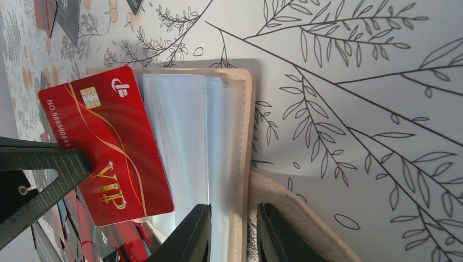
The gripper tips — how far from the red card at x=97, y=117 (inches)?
3.7 in
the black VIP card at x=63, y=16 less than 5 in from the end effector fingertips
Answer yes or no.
No
